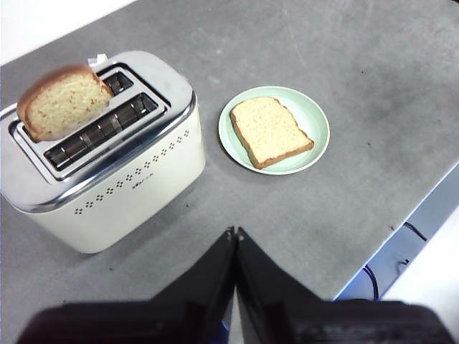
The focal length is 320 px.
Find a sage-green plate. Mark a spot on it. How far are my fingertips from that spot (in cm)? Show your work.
Where the fingertips would meet: pixel (234, 238), depth: about 13.3 cm
Sage-green plate: pixel (313, 114), depth: about 63.7 cm
Forward = object depth - fingertip depth = 63.7 - 13.3 = 50.4 cm
Right of the fingertips: about 15.3 cm
Down from the fingertips: about -14.1 cm
Straight-line distance = sqrt(forward^2 + right^2 + down^2) = sqrt(50.4^2 + 15.3^2 + (-14.1)^2) = 54.5 cm
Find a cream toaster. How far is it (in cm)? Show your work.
Position in the image: (122, 179)
Opposite edges: (10, 203), (196, 98)
Size in pixels = sqrt((196 - 10)^2 + (203 - 98)^2) = 214 px
Actual size: about 24.2 cm
Distance = focal length * actual size / size in pixels = 320 * 24.2 / 214 = 36.2 cm
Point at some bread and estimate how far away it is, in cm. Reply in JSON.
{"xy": [270, 129], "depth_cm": 59.5}
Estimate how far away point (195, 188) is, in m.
0.563
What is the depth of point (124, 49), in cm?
73.7
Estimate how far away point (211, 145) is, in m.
0.609
